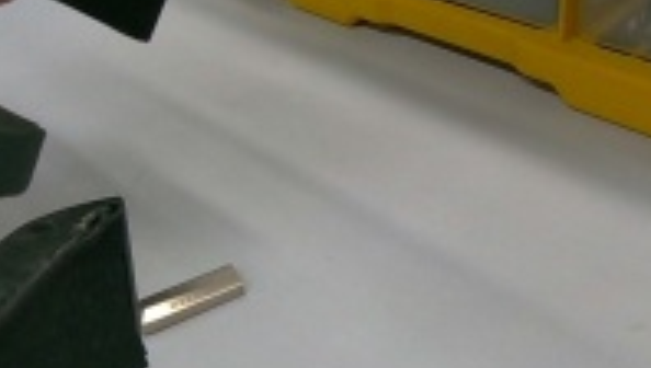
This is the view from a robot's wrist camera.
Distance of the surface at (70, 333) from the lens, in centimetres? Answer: 8.3cm
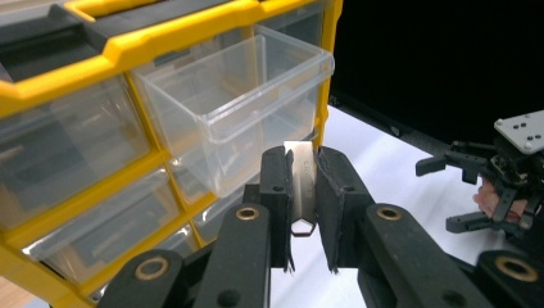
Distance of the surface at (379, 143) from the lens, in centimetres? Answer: 56.6cm
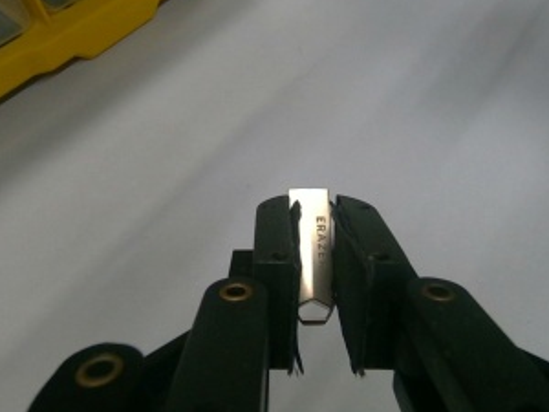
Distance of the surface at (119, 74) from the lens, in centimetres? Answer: 22.6cm
